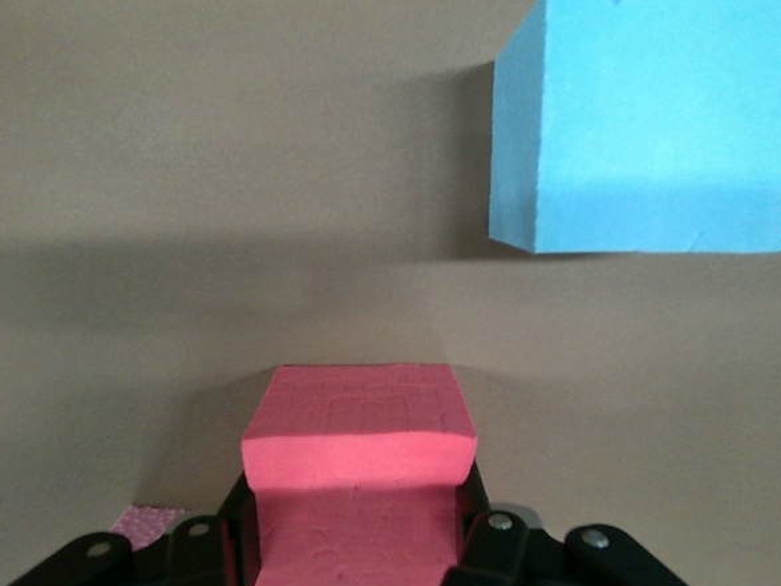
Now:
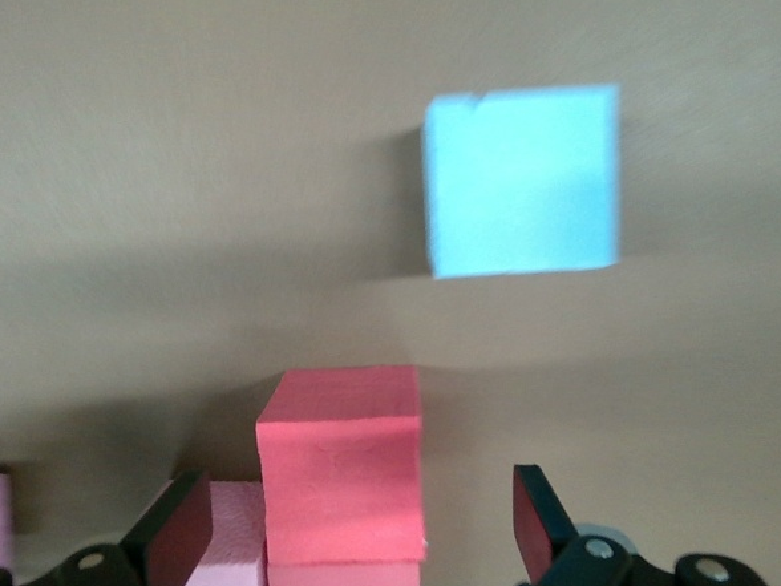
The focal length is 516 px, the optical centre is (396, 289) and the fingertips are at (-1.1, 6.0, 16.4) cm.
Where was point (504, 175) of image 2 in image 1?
[645, 106]
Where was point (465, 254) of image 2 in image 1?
[577, 221]
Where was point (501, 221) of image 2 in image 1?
[635, 175]
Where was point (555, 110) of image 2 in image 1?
[731, 13]
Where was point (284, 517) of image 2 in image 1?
[281, 574]
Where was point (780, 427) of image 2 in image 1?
out of view
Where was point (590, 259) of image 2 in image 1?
[756, 239]
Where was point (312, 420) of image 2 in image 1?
[323, 433]
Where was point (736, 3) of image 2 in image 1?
out of view
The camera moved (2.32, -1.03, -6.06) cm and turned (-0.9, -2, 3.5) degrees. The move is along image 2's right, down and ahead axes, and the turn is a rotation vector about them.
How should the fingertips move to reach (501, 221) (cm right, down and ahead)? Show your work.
Same point in image 1: (635, 175)
Lens distortion: small
Without the rotation = (635, 175) rotated by (0.9, 2, -3.5) degrees = (650, 149)
Shift in x = 650 - 501 = 149 px
Pixels from centre = 650 - 396 = 254 px
Depth = (focal length * move right - pixels from centre * move ahead) / shift = (516 * 2.32 - 254 * (-6.06)) / 149 = (1197.12 - (-1539.24)) / 149 = 2736.36 / 149 = 18.4 cm
Right of the camera = (x - centre x) * depth / focal length = (501 - 396) * 18.4 / 516 = 3.7 cm
Down from the camera = (y - centre y) * depth / focal length = (221 - 289) * 18.4 / 516 = -2.4 cm
Offset = (right, down, depth) - fingertips = (3.7, -2.4, 18.4) - (-1.1, 6.0, 16.4) = (4.8, -8.4, 2.0) cm
Would the fingertips close on that exact spot? no
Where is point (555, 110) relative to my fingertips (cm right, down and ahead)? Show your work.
Same point in image 1: (731, 13)
Lens distortion: small
Without the rotation = (731, 13) rotated by (0.9, 2, -3.5) degrees = (742, -25)
Shift in x = 742 - 555 = 187 px
Pixels from centre = 742 - 396 = 346 px
Depth = (focal length * move right - pixels from centre * move ahead) / shift = (516 * 2.32 - 346 * (-6.06)) / 187 = (1197.12 - (-2096.76)) / 187 = 3293.88 / 187 = 17.6 cm
Right of the camera = (x - centre x) * depth / focal length = (555 - 396) * 17.6 / 516 = 5.4 cm
Down from the camera = (y - centre y) * depth / focal length = (110 - 289) * 17.6 / 516 = -6.1 cm
Offset = (right, down, depth) - fingertips = (5.4, -6.1, 17.6) - (-1.1, 6.0, 16.4) = (6.5, -12.1, 1.2) cm
Would the fingertips close on that exact spot? no
